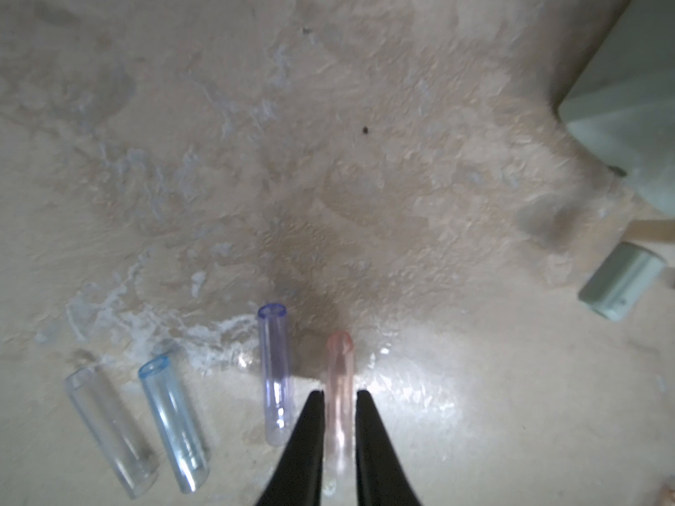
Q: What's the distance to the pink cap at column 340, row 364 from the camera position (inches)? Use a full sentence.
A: The camera is separated from the pink cap at column 340, row 364 by 4.0in.
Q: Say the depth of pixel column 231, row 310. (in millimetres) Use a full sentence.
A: Seen from the camera, pixel column 231, row 310 lies at a depth of 98mm.
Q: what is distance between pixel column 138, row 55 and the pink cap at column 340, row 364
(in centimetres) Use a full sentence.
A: Going straight from pixel column 138, row 55 to the pink cap at column 340, row 364 covers 11.0cm.
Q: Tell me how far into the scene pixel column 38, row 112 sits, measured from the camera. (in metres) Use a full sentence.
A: The distance from the camera to pixel column 38, row 112 is 0.084m.
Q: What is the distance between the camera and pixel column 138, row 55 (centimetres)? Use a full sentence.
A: From the viewpoint of this photo, pixel column 138, row 55 is 8.1cm away.
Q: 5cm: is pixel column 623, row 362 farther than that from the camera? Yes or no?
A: yes
